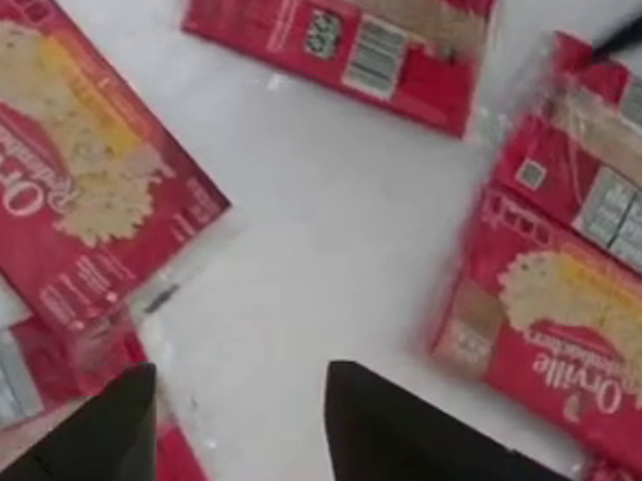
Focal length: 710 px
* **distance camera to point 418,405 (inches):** 3.5
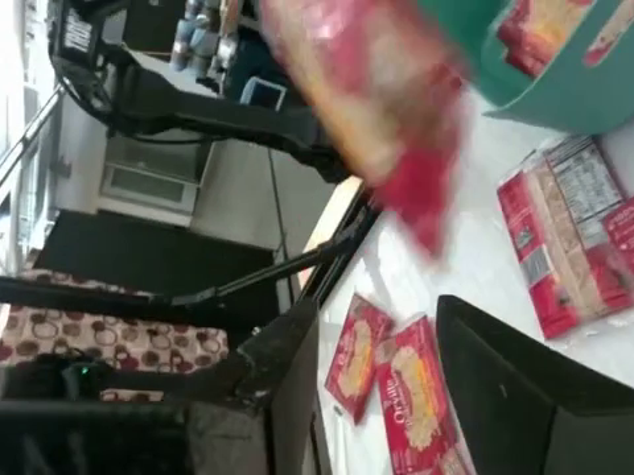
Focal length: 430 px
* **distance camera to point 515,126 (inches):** 17.3
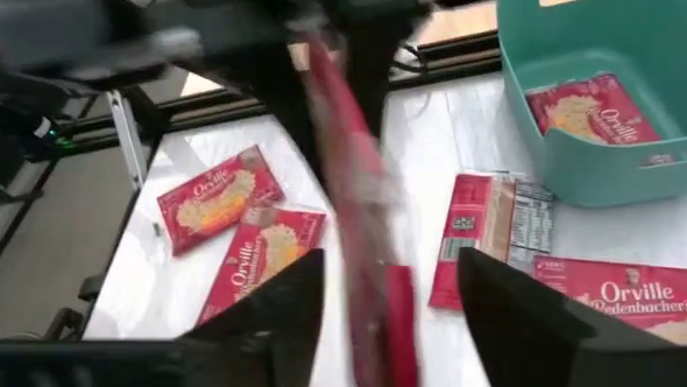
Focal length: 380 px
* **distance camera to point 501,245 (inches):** 14.6
